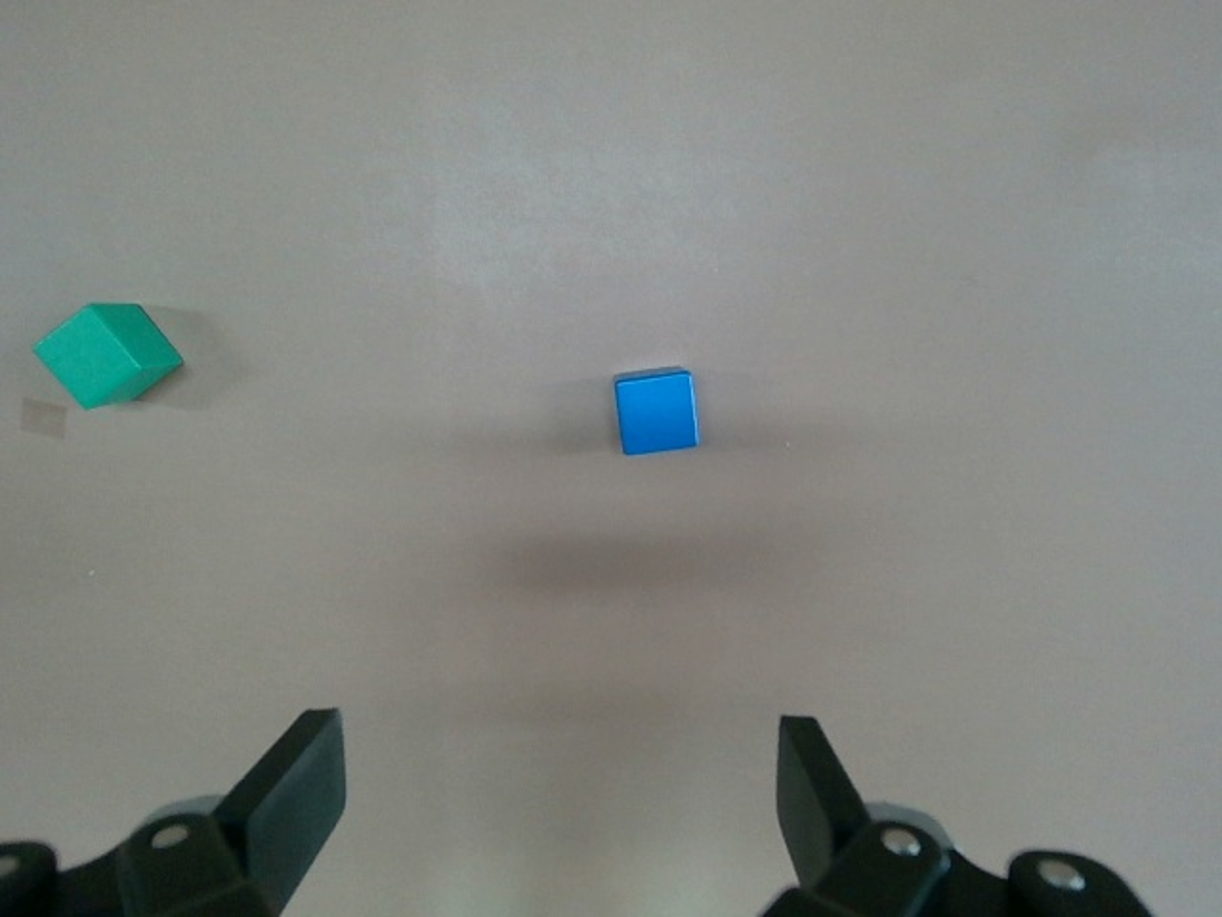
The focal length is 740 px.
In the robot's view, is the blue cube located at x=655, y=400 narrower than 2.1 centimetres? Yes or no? No.
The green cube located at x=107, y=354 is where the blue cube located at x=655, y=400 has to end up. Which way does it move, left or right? Left.
